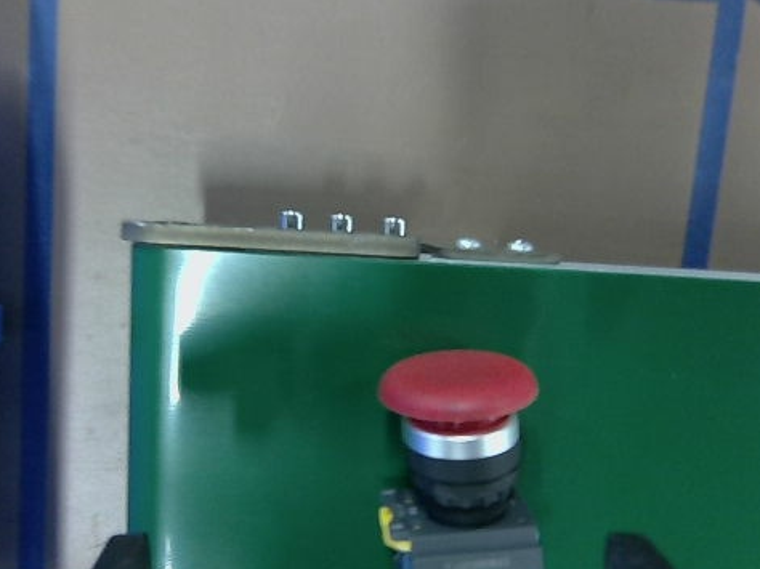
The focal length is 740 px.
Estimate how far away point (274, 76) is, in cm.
26.3
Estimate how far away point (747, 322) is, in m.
0.21
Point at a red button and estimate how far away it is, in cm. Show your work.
Location: (452, 391)
Edges: (379, 391), (537, 391)
Size in pixels = 537 - 379 = 158 px
Physical size ≈ 4.4 cm
Depth = focal length · physical size / size in pixels = 740 · 4.4 / 158 = 20.6 cm
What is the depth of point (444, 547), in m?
0.20
